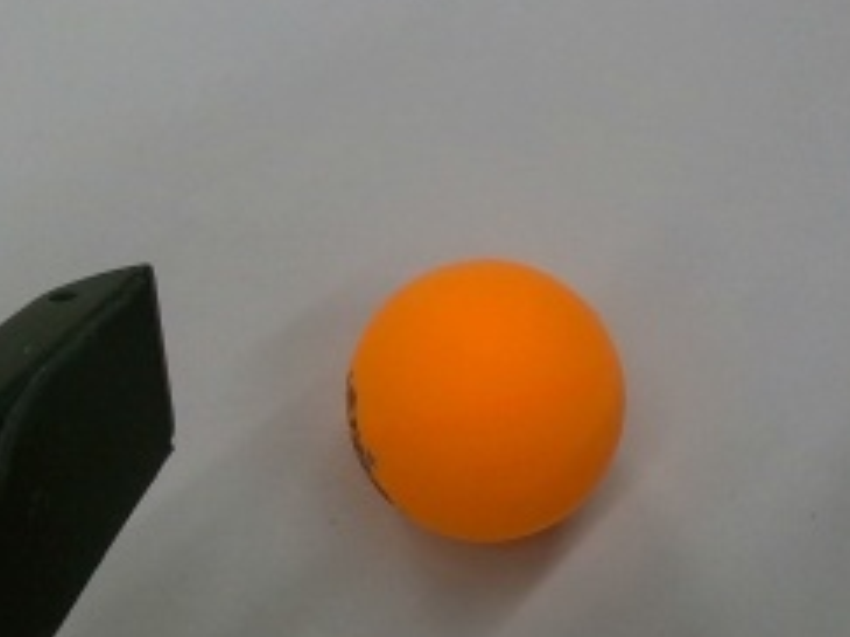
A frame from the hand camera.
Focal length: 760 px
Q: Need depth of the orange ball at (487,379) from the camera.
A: About 101 mm from the camera.
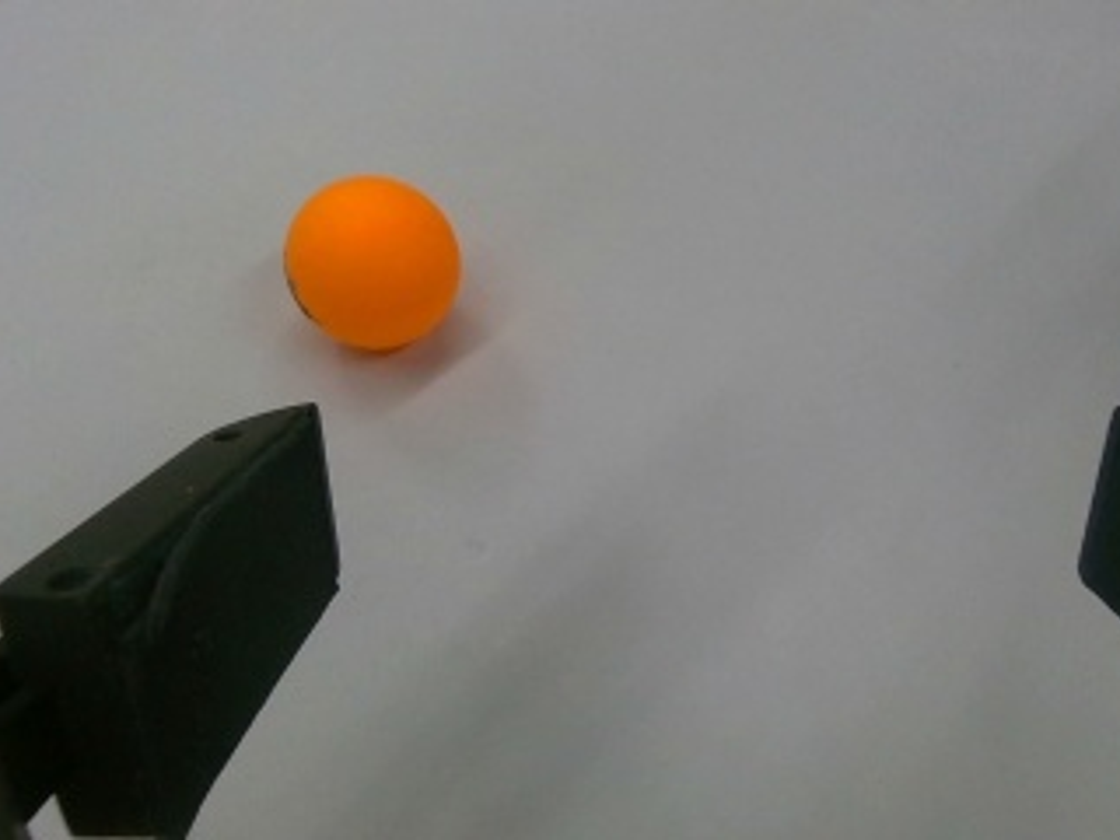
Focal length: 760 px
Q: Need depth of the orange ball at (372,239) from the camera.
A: About 170 mm from the camera.
